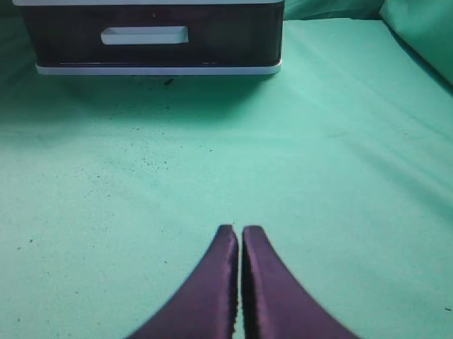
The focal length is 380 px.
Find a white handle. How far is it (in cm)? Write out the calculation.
Position in the image: (161, 34)
Endpoints: (101, 36), (187, 34)
Size in the image = sqrt((187 - 101)^2 + (36 - 34)^2) = 86 px
Actual size ≈ 8.9 cm
Depth = focal length * actual size / size in the image = 380 * 8.9 / 86 = 39.3 cm
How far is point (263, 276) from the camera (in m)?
0.09
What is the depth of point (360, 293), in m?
0.24
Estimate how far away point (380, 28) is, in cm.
56.8
